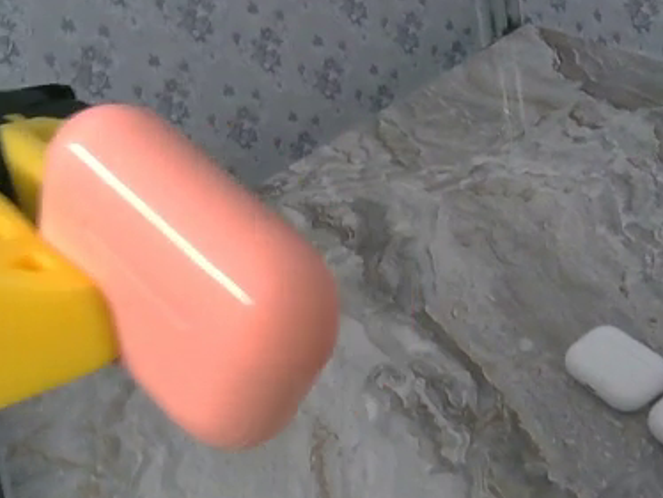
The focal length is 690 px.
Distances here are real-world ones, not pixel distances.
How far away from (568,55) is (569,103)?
0.095 m

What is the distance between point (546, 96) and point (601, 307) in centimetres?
29.5

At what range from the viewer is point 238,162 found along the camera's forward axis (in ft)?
2.607

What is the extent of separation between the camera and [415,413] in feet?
1.514

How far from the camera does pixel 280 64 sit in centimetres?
77.0

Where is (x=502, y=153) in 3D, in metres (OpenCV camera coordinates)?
(0.160, -0.089, 0.655)

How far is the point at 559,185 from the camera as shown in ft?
1.961

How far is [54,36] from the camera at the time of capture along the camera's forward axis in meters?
0.639

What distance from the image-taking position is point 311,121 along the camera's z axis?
2.695ft

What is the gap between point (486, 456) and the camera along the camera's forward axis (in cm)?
42.3

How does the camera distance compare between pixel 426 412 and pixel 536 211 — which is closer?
pixel 426 412

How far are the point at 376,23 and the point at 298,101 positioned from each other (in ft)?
0.417

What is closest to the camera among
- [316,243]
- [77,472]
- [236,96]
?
[77,472]

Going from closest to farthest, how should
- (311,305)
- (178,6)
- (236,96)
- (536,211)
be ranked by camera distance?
(311,305) < (536,211) < (178,6) < (236,96)

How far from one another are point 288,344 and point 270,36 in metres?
0.697

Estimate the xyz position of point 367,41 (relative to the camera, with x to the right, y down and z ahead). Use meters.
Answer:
(0.042, -0.238, 0.817)

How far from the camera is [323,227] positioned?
0.649 metres

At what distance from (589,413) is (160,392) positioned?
0.373 meters

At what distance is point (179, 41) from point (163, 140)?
633 millimetres

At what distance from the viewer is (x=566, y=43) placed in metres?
0.773

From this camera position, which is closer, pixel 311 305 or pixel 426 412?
pixel 311 305

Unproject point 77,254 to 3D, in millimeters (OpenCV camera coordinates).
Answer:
(-42, 1, 115)
